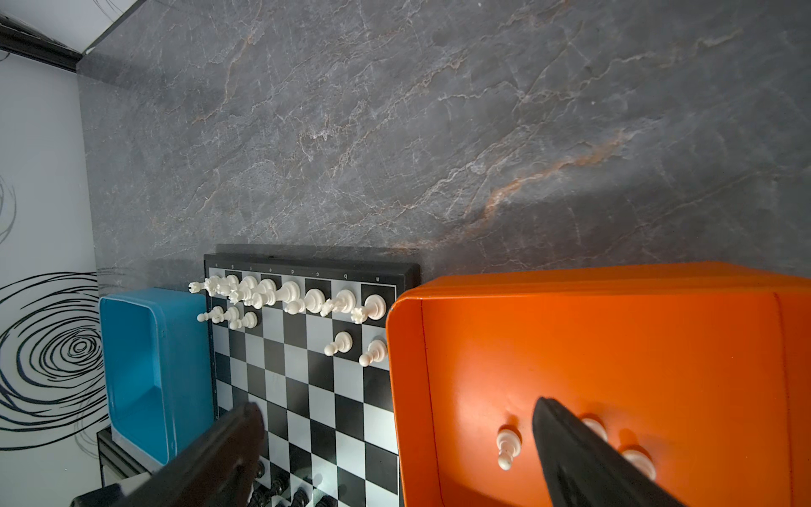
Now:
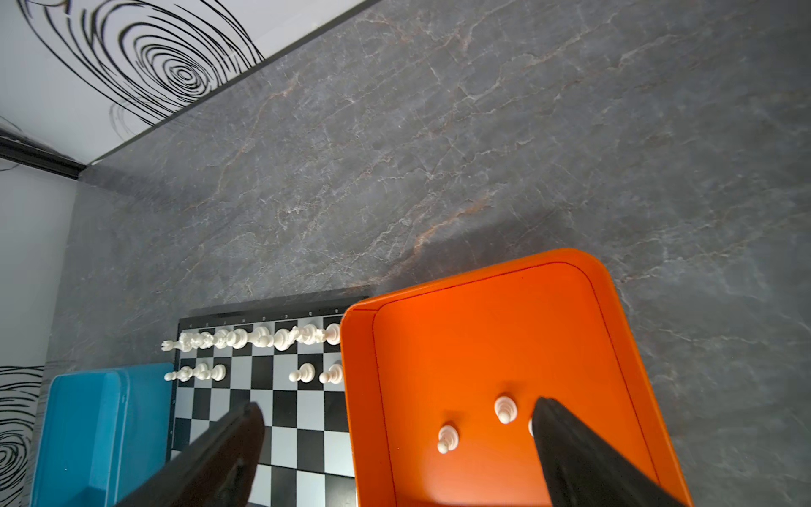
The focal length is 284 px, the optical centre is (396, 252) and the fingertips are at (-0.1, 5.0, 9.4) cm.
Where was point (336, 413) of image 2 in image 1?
[378, 389]
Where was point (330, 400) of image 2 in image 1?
[370, 375]
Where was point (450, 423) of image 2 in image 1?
[514, 429]
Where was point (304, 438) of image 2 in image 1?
[342, 405]
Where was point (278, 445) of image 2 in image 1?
[315, 404]
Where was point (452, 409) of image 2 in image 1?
[518, 414]
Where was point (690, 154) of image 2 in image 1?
out of view
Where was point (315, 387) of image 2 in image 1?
[354, 358]
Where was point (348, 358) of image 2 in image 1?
[393, 354]
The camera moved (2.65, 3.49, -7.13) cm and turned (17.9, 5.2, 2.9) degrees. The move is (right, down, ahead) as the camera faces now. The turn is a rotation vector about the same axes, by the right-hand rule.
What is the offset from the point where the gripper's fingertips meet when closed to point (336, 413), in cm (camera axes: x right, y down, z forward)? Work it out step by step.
In image 1: (378, 389)
Lens distortion: small
Without the rotation = (378, 389) rotated by (-17.9, -5.2, -2.9) degrees = (355, 527)
Parallax in y = 527 - 413 = 114 px
Pixels from centre = 527 - 252 = 275 px
Depth = (focal length * move down - pixels from centre * move ahead) / parallax = (284 * 3.49 - 275 * (-7.13)) / 114 = (991.16 - (-1960.75)) / 114 = 2951.91 / 114 = 25.9 cm
Right of the camera ≈ -5.4 cm
Down from the camera ≈ 13.8 cm
Offset = (right, down, depth) - fingertips = (-5.4, 13.8, 25.9) - (-0.1, 5.0, 9.4) = (-5.3, 8.8, 16.5) cm
If I closed now, would that point be between the fingertips? no
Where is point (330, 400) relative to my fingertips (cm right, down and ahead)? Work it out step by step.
In image 1: (370, 375)
Lens distortion: small
Without the rotation = (370, 375) rotated by (-17.9, -5.2, -2.9) degrees = (345, 507)
Parallax in y = 507 - 400 = 107 px
Pixels from centre = 507 - 252 = 255 px
Depth = (focal length * move down - pixels from centre * move ahead) / parallax = (284 * 3.49 - 255 * (-7.13)) / 107 = (991.16 - (-1818.15)) / 107 = 2809.31 / 107 = 26.3 cm
Right of the camera ≈ -6.1 cm
Down from the camera ≈ 12.8 cm
Offset = (right, down, depth) - fingertips = (-6.1, 12.8, 26.3) - (-0.1, 5.0, 9.4) = (-6.0, 7.8, 16.9) cm
If I closed now, would that point be between the fingertips? no
